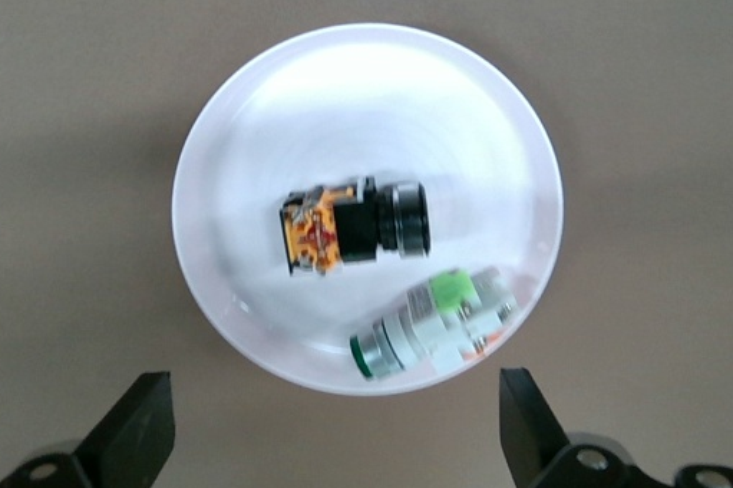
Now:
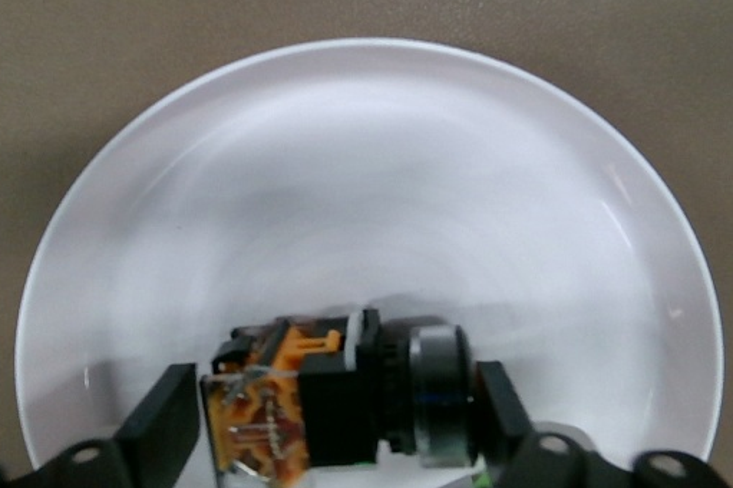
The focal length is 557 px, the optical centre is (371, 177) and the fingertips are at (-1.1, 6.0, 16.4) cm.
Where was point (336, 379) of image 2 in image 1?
[352, 207]
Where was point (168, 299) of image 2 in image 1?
[251, 177]
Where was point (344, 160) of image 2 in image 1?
[353, 92]
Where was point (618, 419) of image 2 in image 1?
[512, 239]
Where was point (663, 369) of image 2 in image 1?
[536, 210]
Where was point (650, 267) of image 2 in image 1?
[527, 154]
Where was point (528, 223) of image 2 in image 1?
[459, 128]
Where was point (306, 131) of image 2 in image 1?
[330, 76]
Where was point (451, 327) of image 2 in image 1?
[415, 184]
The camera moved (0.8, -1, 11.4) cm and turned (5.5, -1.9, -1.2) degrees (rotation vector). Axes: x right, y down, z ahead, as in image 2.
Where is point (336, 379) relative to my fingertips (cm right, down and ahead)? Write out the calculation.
In image 1: (352, 207)
Lens distortion: small
Corrected for the turn = (352, 207) rotated by (-5.5, 1.9, 1.2) degrees = (369, 261)
Shift in y = 261 − 379 = -118 px
Pixels from centre = 261 − 177 = 84 px
Depth = (focal length × move down − pixels from centre × move ahead) ÷ shift = (557 × (-1) − 84 × 11.4) ÷ (-118) = (-557 − 957.6) ÷ (-118) = -1514.6 ÷ (-118) = 12.8 cm
Right of the camera = (x − centre x) × depth ÷ focal length = (336 − 371) × 12.8 ÷ 557 = -0.8 cm
Down from the camera = (y − centre y) × depth ÷ focal length = (379 − 177) × 12.8 ÷ 557 = 4.6 cm
From the fingertips = (right, down, depth) − fingertips = (-0.8, 4.6, 12.8) − (-1.1, 6.0, 16.4) = (0.3, -1.4, -3.6) cm
Between the fingers? maybe
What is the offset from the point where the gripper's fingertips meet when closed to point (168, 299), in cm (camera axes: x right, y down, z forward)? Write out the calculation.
In image 1: (251, 177)
Lens distortion: small
Corrected for the turn = (251, 177) rotated by (-5.5, 1.9, 1.2) degrees = (269, 228)
Shift in x = 269 − 168 = 101 px
Pixels from centre = 269 − 371 = -102 px
Depth = (focal length × move right − pixels from centre × move ahead) ÷ shift = (557 × 0.8 − (-102) × 11.4) ÷ 101 = (445.6 − (-1162.8)) ÷ 101 = 1608.4 ÷ 101 = 15.9 cm
Right of the camera = (x − centre x) × depth ÷ focal length = (168 − 371) × 15.9 ÷ 557 = -5.8 cm
Down from the camera = (y − centre y) × depth ÷ focal length = (299 − 177) × 15.9 ÷ 557 = 3.5 cm
From the fingertips = (right, down, depth) − fingertips = (-5.8, 3.5, 15.9) − (-1.1, 6.0, 16.4) = (-4.7, -2.5, -0.5) cm
Between the fingers? no
